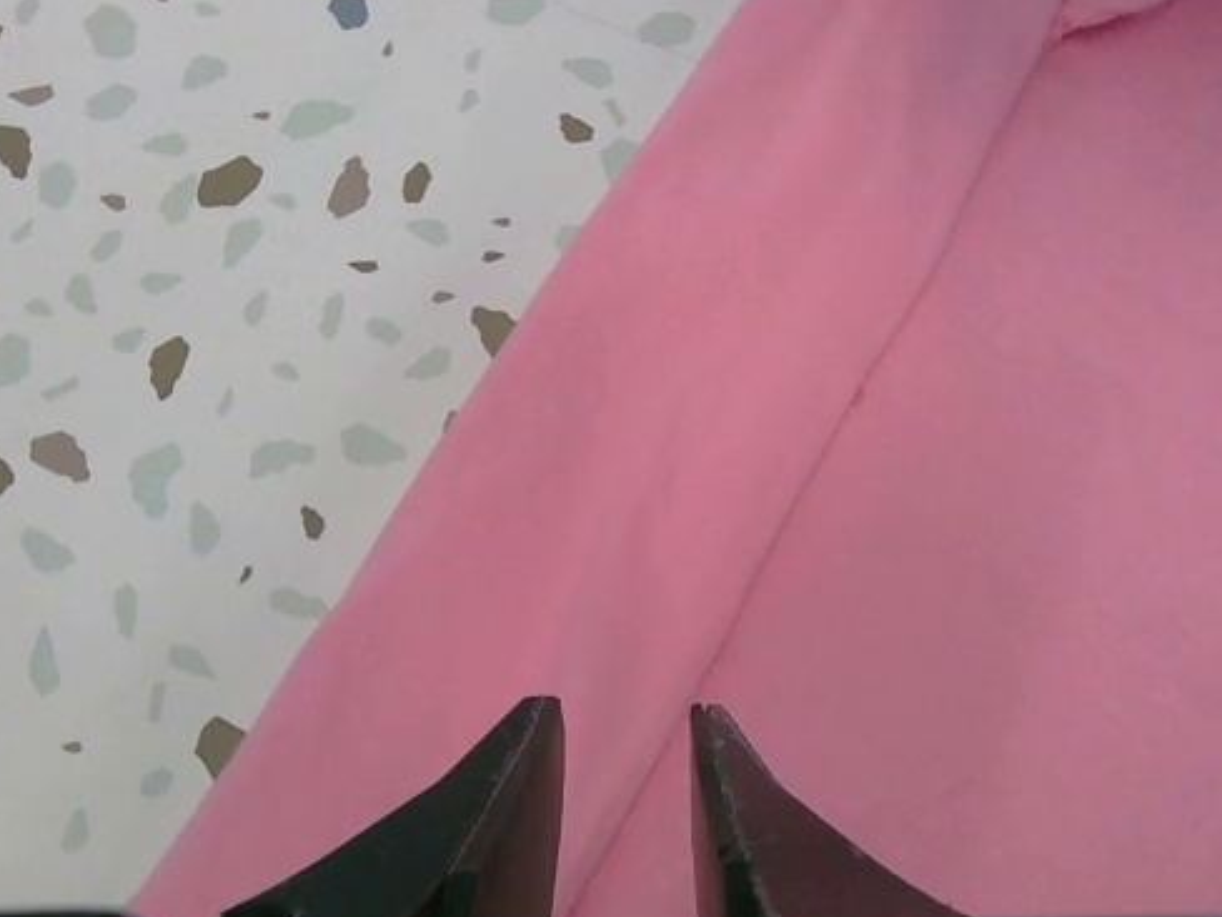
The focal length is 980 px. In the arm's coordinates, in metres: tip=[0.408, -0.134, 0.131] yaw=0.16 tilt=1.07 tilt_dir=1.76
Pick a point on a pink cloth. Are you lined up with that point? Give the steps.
Pink cloth: pixel (975, 417)
Where the gripper would land if lowered vertically: (662, 752)
Error right in the picture ≈ 0.091 m
Error up in the picture ≈ 0.096 m
Picture right, in the arm's axes = (cos(yaw), sin(yaw)) = (cos(0.16), sin(0.16)) = (0.987, 0.159)
Picture up, in the arm's axes = (-sin(yaw), cos(yaw)) = (-0.159, 0.987)
Move = error right × picture right + error up × picture up = 0.091 × (0.987, 0.159) + 0.096 × (-0.159, 0.987) = (0.075, 0.109) m
Target = tip + move = (0.408, -0.134) + (0.075, 0.109) = (0.483, -0.025) m
Length of the move = √(0.075² + 0.109²) = 0.132 m
Lined up (within 0.02 m)? 0.132 ≥ 0.02, so no
